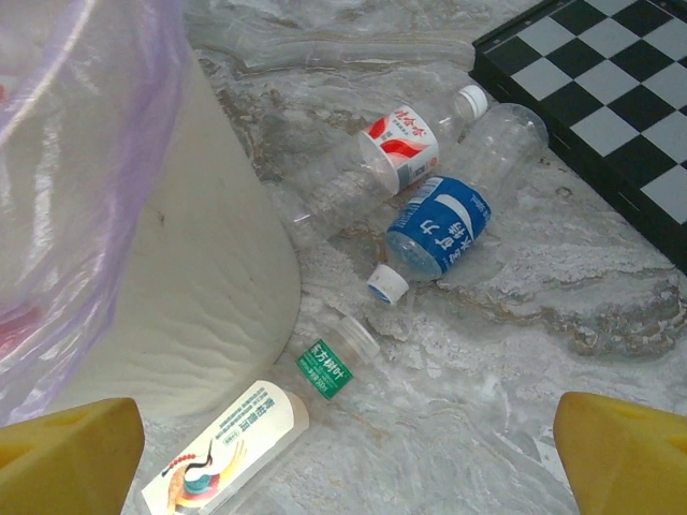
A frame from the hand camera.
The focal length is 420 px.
**Question:** If the orange-white bottle at (231, 451) is dragged toward the blue-label bottle at (442, 222), which side of the orange-white bottle at (231, 451) leads, left or right?
[a] right [b] left
**Answer:** a

**Question:** After mirroring the image top-to-bottom, which would appear higher, the blue-label bottle at (442, 222) or the red-label bottle at (399, 140)?
[a] the blue-label bottle [b] the red-label bottle
**Answer:** a

**Question:** Suppose the red-label bottle at (399, 140) leans over sideways onto the orange-white bottle at (231, 451). Which side of the red-label bottle at (399, 140) should be propped, right or left, camera's view?
[a] left [b] right
**Answer:** a

